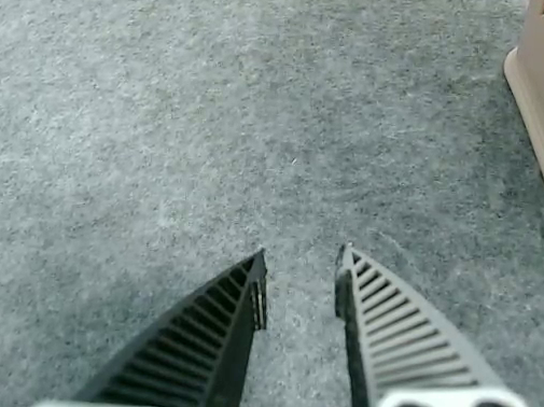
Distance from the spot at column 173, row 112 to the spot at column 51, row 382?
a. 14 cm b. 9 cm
a
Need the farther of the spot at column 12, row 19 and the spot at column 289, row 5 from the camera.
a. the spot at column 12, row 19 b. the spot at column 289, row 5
a
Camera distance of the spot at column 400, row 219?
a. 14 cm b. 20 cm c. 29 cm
b
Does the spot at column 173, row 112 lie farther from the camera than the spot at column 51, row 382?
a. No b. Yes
b
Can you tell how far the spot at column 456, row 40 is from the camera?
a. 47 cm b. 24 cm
b
